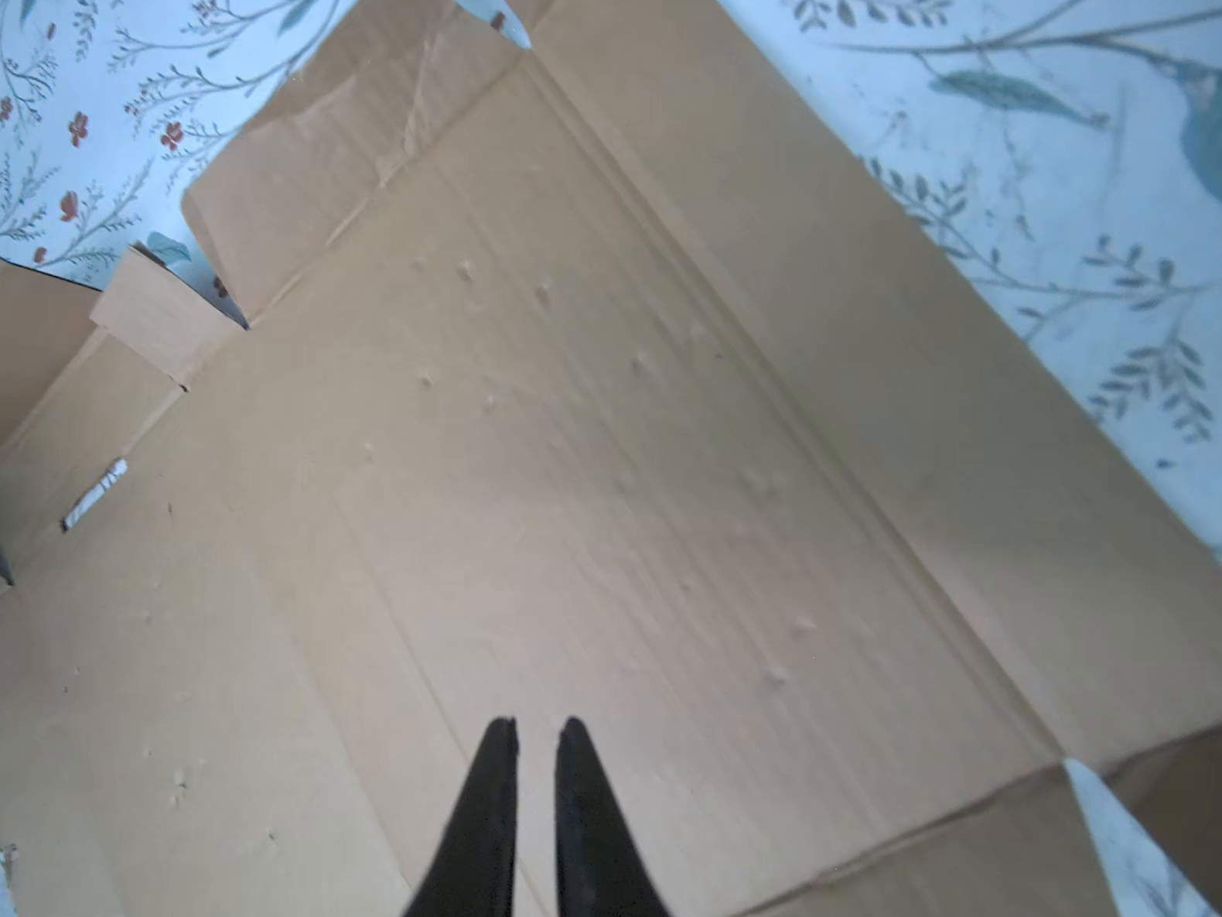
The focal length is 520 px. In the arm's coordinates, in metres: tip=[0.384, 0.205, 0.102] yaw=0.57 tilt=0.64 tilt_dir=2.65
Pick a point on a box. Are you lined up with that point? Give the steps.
Box: at (622, 446)
Going straight down, the gripper lands at: (619, 629)
Offset right in the image ≈ 0.002 m
Offset up in the image ≈ 0.058 m
Image right, in the arm's axes = (cos(yaw), sin(yaw)) = (cos(0.57), sin(0.57)) = (0.842, 0.540)
Image up, in the arm's axes = (-sin(yaw), cos(yaw)) = (-0.540, 0.842)
Move = offset right * image right + offset up * image up = 0.002 * (0.842, 0.540) + 0.058 * (-0.540, 0.842) = (-0.030, 0.050) m
Goal = tip + move = (0.384, 0.205) + (-0.030, 0.050) = (0.354, 0.255) m
Distance to move = sqrt((-0.030)^2 + 0.050^2) = 0.058 m
Lined up (within 0.02 m)? 0.058 >= 0.02, so no
